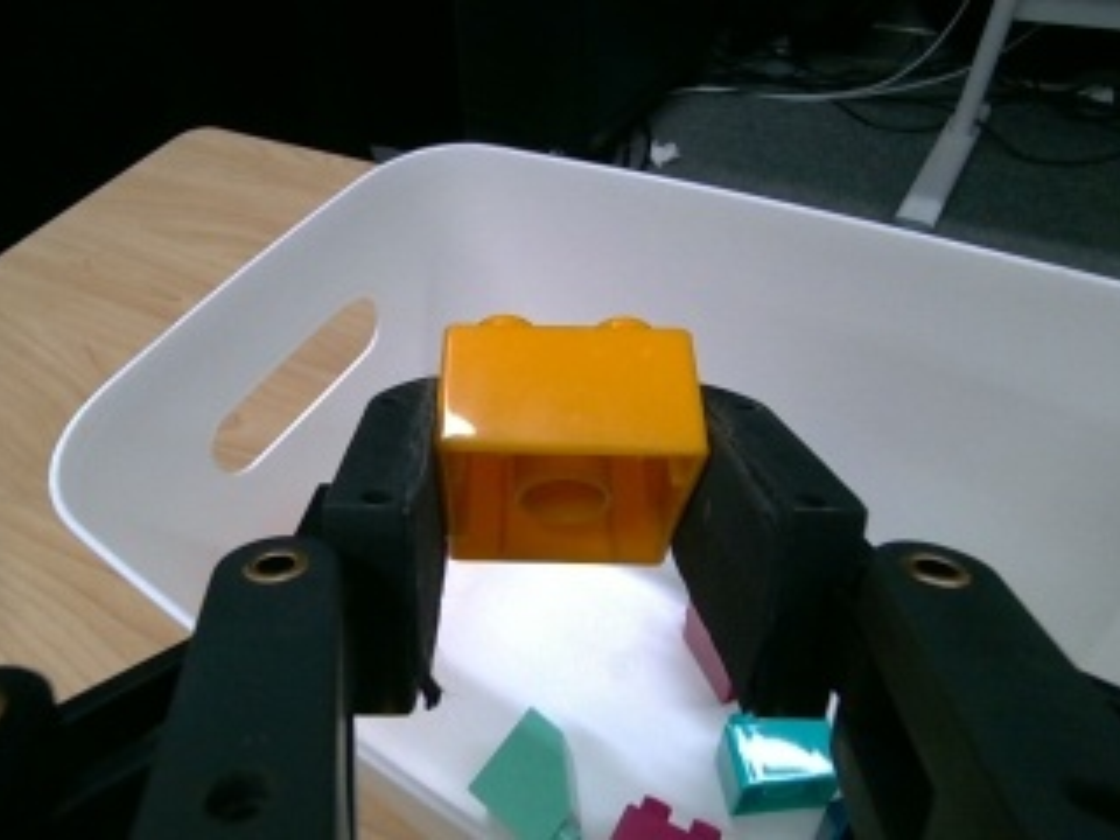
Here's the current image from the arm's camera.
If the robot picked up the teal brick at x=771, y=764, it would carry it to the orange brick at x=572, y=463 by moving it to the left in the frame.
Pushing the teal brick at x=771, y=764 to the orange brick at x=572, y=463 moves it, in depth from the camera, closer
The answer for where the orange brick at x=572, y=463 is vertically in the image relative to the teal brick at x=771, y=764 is up.
